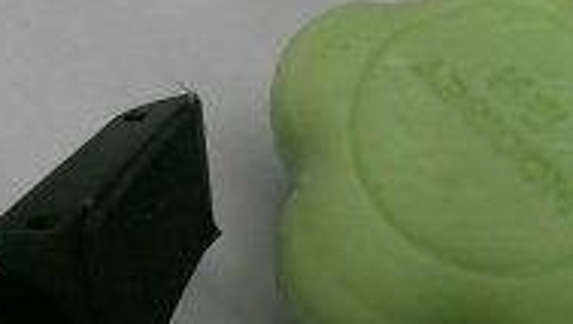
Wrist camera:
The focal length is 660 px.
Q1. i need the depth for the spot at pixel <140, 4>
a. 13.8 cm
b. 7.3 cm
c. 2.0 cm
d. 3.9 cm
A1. a

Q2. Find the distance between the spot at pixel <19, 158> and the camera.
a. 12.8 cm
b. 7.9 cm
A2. a

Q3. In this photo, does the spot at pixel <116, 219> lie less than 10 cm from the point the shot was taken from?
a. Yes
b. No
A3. a

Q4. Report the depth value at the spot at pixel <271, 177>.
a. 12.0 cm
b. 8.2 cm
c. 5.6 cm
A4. a

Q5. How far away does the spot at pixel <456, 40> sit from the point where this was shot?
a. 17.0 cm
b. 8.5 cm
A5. b

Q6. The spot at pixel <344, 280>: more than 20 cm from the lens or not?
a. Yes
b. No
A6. b

